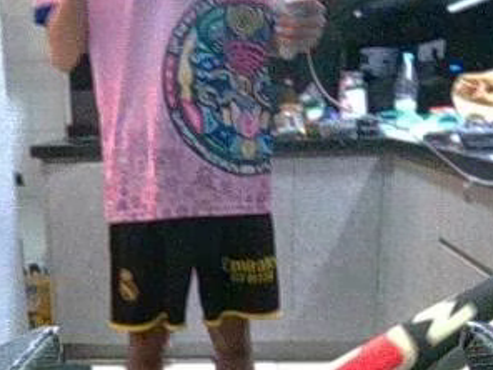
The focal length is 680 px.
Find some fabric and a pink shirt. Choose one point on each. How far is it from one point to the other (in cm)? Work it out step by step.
Fabric: pixel (248, 284), depth: about 137.6 cm
Pink shirt: pixel (179, 37), depth: about 126.2 cm
Gap across the image: about 48.0 cm
Depth gap = 137.6 - 126.2 = 11.4 cm
Straight-line distance = sqrt(gap across the image^2 + depth gap^2) = sqrt(48.0^2 + 11.4^2) = 49.3 cm
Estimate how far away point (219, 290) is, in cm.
138.4
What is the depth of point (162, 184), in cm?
127.1
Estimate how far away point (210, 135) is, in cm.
128.6
